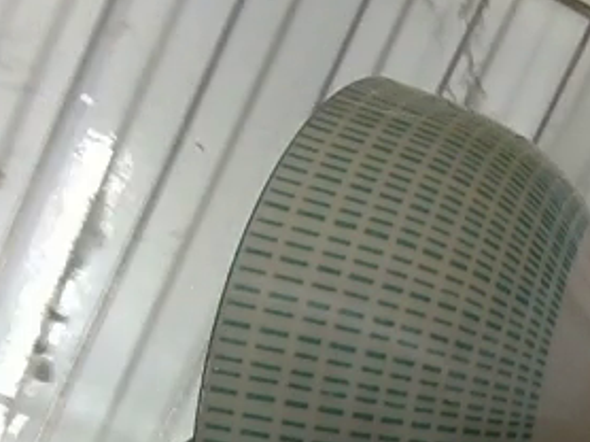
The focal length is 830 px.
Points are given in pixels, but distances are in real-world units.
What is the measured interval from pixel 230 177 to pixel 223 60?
0.035 m

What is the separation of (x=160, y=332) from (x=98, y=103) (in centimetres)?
7.1

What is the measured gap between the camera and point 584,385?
0.380 feet

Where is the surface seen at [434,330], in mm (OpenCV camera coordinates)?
(18, 14, 109)

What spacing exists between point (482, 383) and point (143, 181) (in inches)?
6.99

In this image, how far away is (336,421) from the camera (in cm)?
10.7

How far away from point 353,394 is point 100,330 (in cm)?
17.8

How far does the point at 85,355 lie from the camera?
0.272 meters

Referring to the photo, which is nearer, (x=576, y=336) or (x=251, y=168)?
(x=576, y=336)

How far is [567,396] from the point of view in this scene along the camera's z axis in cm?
11.4

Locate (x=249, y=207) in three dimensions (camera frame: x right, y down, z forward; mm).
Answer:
(-13, -4, 265)

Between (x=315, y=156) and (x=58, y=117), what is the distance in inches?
6.59

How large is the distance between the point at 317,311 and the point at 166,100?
0.553ft

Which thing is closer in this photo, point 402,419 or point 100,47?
point 402,419

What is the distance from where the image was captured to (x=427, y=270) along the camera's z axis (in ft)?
0.366

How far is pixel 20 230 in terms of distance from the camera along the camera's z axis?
0.894 ft

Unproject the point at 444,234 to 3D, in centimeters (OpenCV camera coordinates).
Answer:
(2.1, 0.2, 11.5)

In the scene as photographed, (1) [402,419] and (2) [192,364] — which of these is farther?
(2) [192,364]

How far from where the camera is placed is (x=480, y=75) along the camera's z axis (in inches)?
10.10

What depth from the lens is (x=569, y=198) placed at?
133mm

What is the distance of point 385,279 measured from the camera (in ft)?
0.363
